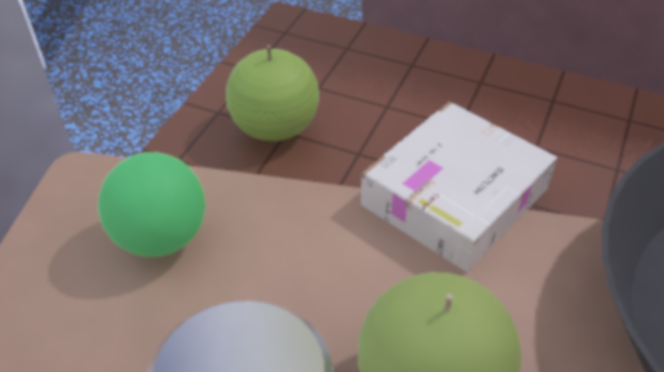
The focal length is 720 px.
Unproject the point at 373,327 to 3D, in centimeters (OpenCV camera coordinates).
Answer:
(1.8, 6.2, 31.4)

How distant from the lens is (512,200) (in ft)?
1.322

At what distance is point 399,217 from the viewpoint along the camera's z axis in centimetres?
41.8

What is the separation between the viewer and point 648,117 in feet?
1.632

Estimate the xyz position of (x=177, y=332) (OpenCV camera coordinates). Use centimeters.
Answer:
(-7.2, 6.9, 33.5)

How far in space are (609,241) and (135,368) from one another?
248 millimetres

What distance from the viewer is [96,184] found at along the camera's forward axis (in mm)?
452

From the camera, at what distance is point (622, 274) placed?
1.232 feet

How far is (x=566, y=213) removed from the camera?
43.6 cm

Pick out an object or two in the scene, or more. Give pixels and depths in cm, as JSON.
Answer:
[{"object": "ball", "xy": [151, 204], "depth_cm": 37.2}, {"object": "box", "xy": [457, 184], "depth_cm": 41.2}]

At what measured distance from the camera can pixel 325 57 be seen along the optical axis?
547 mm

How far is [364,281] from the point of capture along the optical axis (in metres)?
0.399
